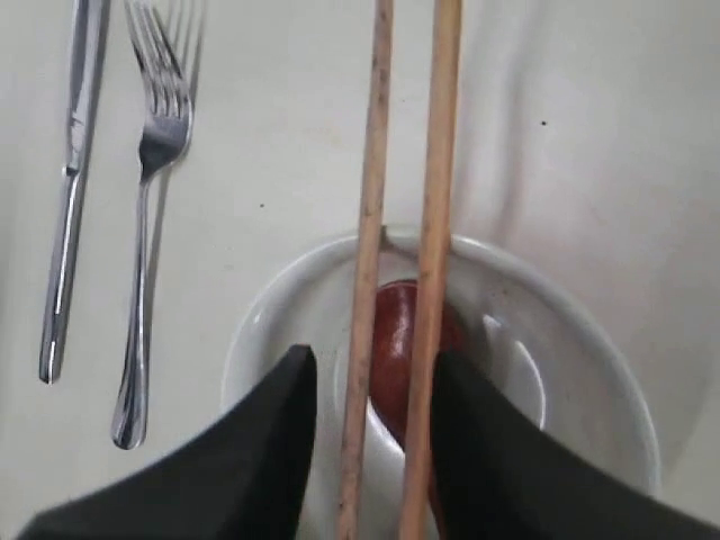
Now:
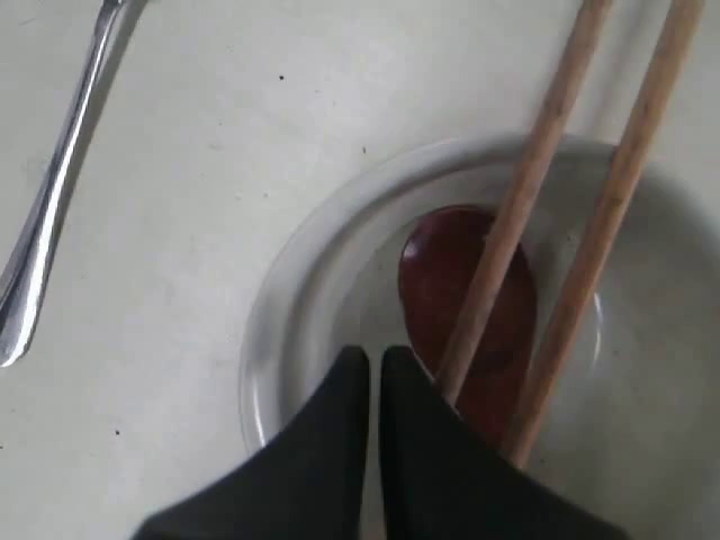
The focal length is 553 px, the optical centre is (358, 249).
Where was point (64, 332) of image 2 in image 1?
[162, 420]
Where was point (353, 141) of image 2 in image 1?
[320, 241]
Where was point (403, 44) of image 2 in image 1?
[339, 159]
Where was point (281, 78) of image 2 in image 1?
[262, 206]
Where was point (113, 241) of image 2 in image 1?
[180, 348]
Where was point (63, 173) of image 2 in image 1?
[144, 304]
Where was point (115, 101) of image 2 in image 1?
[165, 247]
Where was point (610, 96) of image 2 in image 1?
[513, 159]
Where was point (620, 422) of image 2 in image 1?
hidden
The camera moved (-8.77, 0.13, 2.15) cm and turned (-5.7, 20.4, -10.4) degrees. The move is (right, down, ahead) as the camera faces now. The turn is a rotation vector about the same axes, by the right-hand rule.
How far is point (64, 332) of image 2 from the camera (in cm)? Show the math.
In image 1: (162, 420)
Lens distortion: small
Without the rotation = (162, 420) rotated by (5.7, -20.4, 10.4) degrees = (-126, 328)
Parallax in x = -126 − 64 = -190 px
Pixels from centre = -126 − 358 = -484 px
Depth = (focal length × move right − pixels from centre × move ahead) / parallax = (553 × (-8.77) − (-484) × 2.15) / (-190) = (-4849.81 − (-1040.6)) / (-190) = -3809.21 / (-190) = 20.0 cm
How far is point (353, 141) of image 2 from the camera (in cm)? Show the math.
In image 1: (320, 241)
Lens distortion: small
Without the rotation = (320, 241) rotated by (5.7, -20.4, 10.4) degrees = (116, 155)
Parallax in x = 116 − 353 = -237 px
Pixels from centre = 116 − 358 = -242 px
Depth = (focal length × move right − pixels from centre × move ahead) / parallax = (553 × (-8.77) − (-242) × 2.15) / (-237) = (-4849.81 − (-520.3)) / (-237) = -4329.51 / (-237) = 18.3 cm
